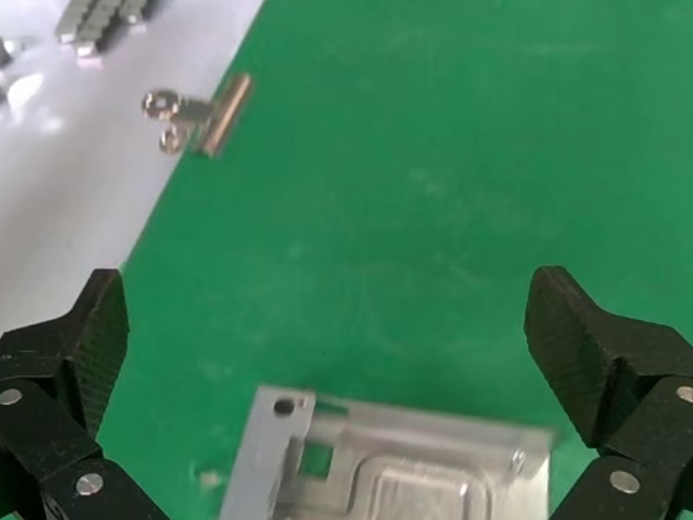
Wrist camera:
- In this photo, does the point at [425, 370] lie less than 600 mm from the point the shot was taken from?
- yes
- I'd like the distance from the camera to the point at [54, 209].
- Roughly 491 mm from the viewpoint.
- what depth is the point at [54, 336] at
- Roughly 121 mm from the viewpoint.
- What distance is the point at [161, 462] from the camera at?
- Approximately 257 mm.
